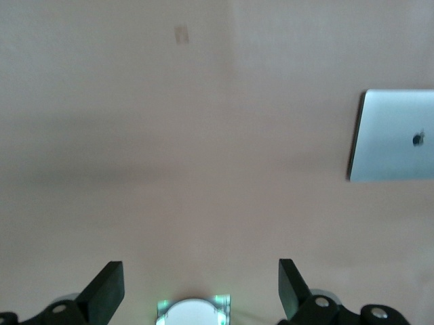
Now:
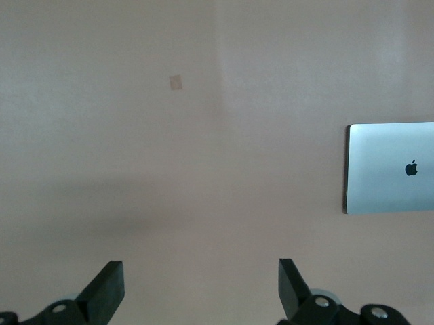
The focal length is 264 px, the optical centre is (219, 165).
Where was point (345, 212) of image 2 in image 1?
[348, 180]
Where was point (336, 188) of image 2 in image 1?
[343, 156]
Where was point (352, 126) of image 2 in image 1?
[367, 92]
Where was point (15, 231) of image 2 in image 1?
[9, 195]
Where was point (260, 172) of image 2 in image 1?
[269, 138]
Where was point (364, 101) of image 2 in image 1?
[384, 65]
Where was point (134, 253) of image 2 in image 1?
[137, 217]
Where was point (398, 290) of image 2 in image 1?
[385, 249]
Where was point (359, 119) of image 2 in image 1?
[376, 84]
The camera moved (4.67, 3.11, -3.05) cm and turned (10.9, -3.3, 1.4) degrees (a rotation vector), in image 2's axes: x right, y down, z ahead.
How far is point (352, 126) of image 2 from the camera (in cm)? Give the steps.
Same point in image 1: (367, 92)
Lens distortion: small
Corrected for the turn = (367, 92) rotated by (-10.9, 3.3, -1.4) degrees = (381, 139)
Parallax in x = 381 - 352 = 29 px
Pixels from centre = 381 - 219 = 162 px
Depth = (focal length * move right - pixels from centre * move ahead) / parallax = (264 * 4.67 - 162 * (-3.05)) / 29 = (1232.88 - (-494.1)) / 29 = 1726.98 / 29 = 59.6 cm
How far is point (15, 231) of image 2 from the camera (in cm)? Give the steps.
Same point in image 1: (9, 195)
Lens distortion: small
Corrected for the turn = (9, 195) rotated by (-10.9, 3.3, -1.4) degrees = (26, 250)
Parallax in y = 250 - 231 = 19 px
Pixels from centre = 250 - 165 = 85 px
Depth = (focal length * move down - pixels from centre * move ahead) / parallax = (264 * 3.11 - 85 * (-3.05)) / 19 = (821.04 - (-259.25)) / 19 = 1080.29 / 19 = 56.9 cm
